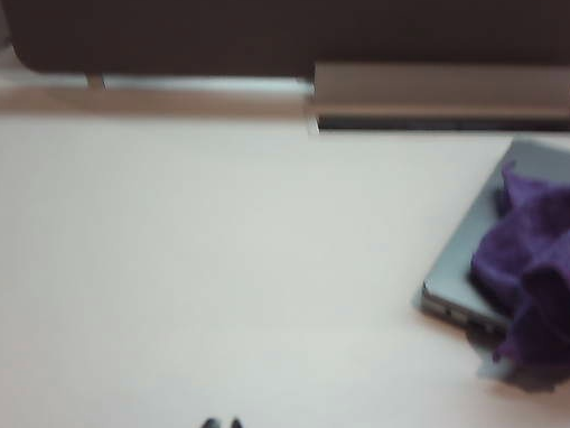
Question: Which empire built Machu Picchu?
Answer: The Inca Empire

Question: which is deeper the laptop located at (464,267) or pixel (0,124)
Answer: pixel (0,124)

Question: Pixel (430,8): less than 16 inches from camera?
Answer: no

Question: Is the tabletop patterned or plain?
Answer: Plain, with no pattern

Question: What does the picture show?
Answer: A blurry view of a mostly empty pale tabletop, with a crumpled purple cloth on a flat grey device at the right and a dark panel along the top.

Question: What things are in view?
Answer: A pale tabletop, a purple cloth, a flat grey device that looks like a laptop, a dark panel and a beige strip at the back.

